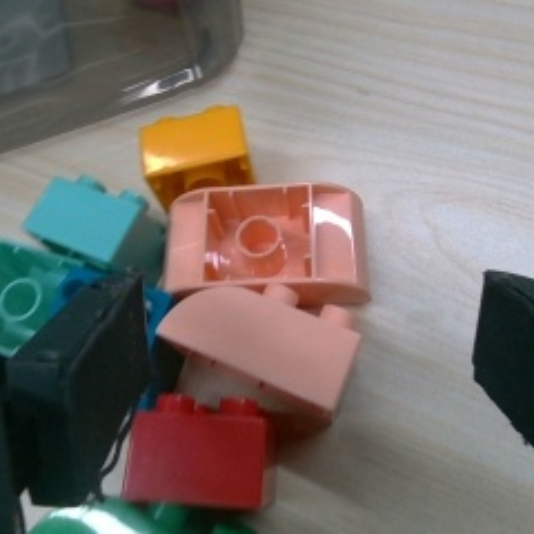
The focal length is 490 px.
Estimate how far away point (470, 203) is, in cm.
16.0
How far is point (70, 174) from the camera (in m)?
0.184
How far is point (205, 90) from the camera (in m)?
0.193
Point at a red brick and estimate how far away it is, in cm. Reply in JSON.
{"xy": [201, 452], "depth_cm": 11.0}
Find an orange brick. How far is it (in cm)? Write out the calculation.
Location: (194, 150)
Opposite edges: (143, 170), (245, 139)
Apparent span = sqrt((245 - 143)^2 + (170 - 139)^2) = 107 px
Real span ≈ 3.1 cm
Depth = focal length * real span / apparent span = 490 * 3.1 / 107 = 14.2 cm
